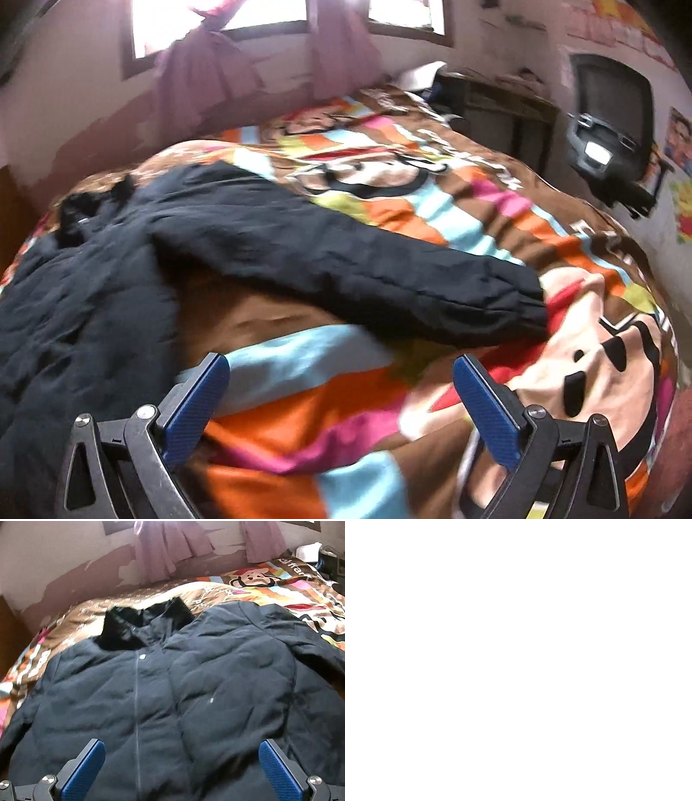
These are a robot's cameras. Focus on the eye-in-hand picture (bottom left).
What distance separates point (299, 696) from the camera?
(A) 17.8 centimetres
(B) 11.8 centimetres
Answer: A
What is the distance between the camera and the dark navy padded jacket seen at (179, 696)?
(A) 33.3 centimetres
(B) 23.1 centimetres
Answer: B
Work out how far point (301, 685) is from the dark navy padded jacket seen at (179, 696).
(A) 16.1 centimetres
(B) 62.4 centimetres
(C) 31.7 centimetres
(D) 8.2 centimetres
Answer: A
So is point (80, 614) further from the camera than 100 centimetres, would you say?
(A) Yes
(B) No
Answer: B
If you measured from the camera, would point (301, 685) or point (216, 656) be closer?
(A) point (216, 656)
(B) point (301, 685)
Answer: B
Give an estimate of the distance between point (154, 662) and point (80, 614).
(A) 63.3 centimetres
(B) 94.3 centimetres
(C) 42.4 centimetres
(D) 140.5 centimetres
Answer: A
What is the distance between the camera and point (277, 678)?
(A) 10.8 centimetres
(B) 20.1 centimetres
Answer: B
